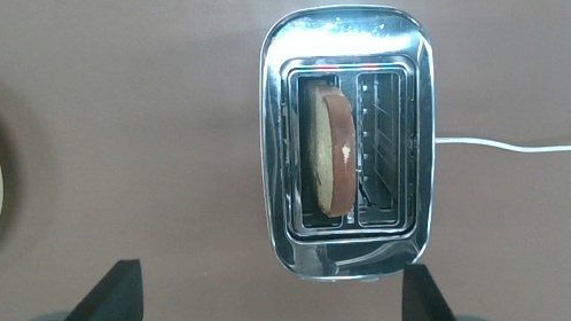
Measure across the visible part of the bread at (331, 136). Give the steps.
Actual span ≈ 10.8 cm
Opposite edges: (329, 84), (334, 215)
Span in pixels = √((334 − 329)² + (215 − 84)²) = 131 px
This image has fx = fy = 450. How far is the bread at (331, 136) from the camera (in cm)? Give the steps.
Depth = focal length × actual span / span in pixels = 450 × 10.8 / 131 = 37.1 cm
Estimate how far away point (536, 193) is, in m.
0.598
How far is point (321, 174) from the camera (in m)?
0.369
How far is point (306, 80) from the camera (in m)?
0.397
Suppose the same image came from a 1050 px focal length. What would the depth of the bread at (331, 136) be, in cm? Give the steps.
Depth = focal length × actual span / span in pixels = 1050 × 10.8 / 131 = 86.6 cm
